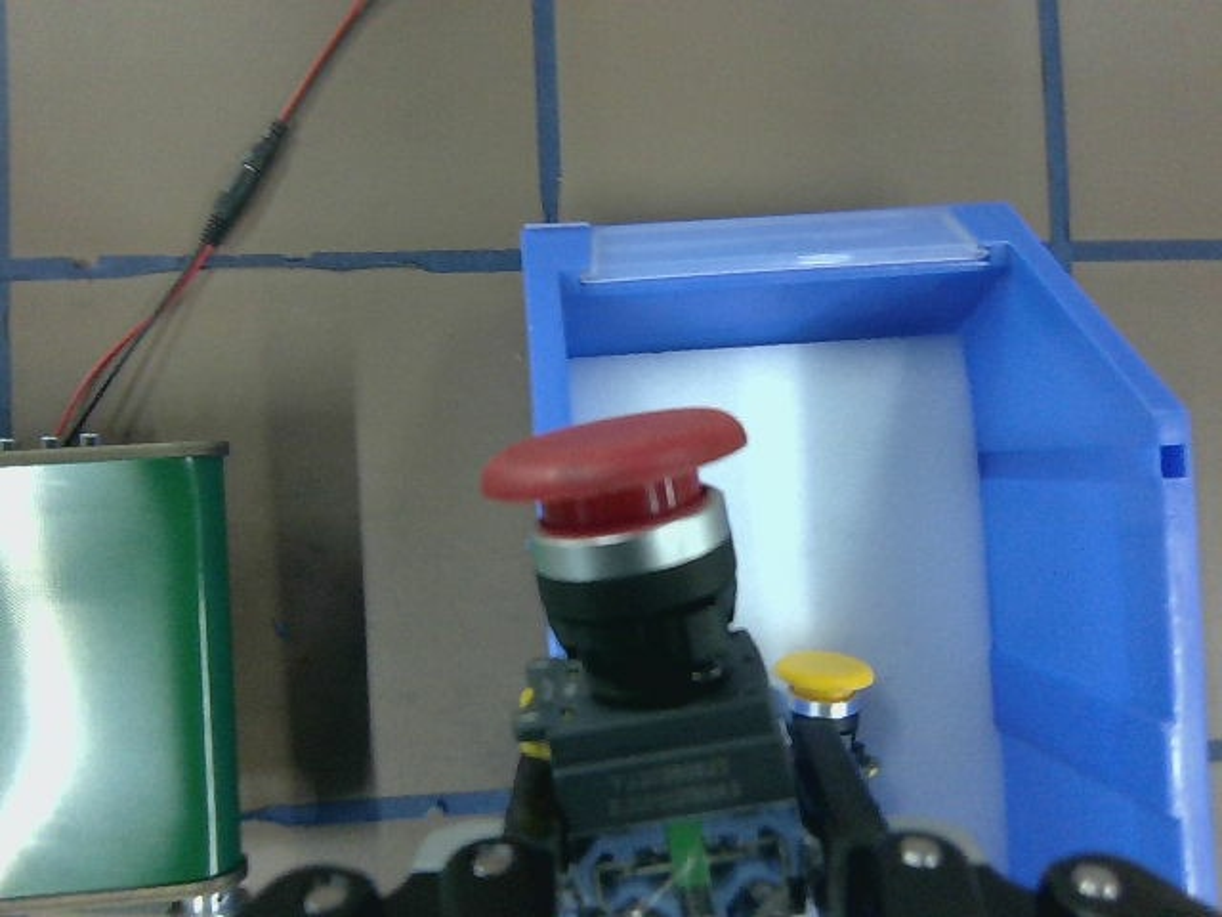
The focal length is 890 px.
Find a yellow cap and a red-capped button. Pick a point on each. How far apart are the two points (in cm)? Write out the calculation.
Yellow cap: at (821, 677), depth: about 34.3 cm
Red-capped button: at (621, 472), depth: about 13.1 cm
Offset in the image plane: about 11.4 cm
Depth offset = 34.3 - 13.1 = 21.2 cm
Distance = sqrt(offset in the image plane^2 + depth offset^2) = sqrt(11.4^2 + 21.2^2) = 24.1 cm
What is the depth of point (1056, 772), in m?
0.335
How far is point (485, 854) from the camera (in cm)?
11.2
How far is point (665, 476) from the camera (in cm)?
13.3
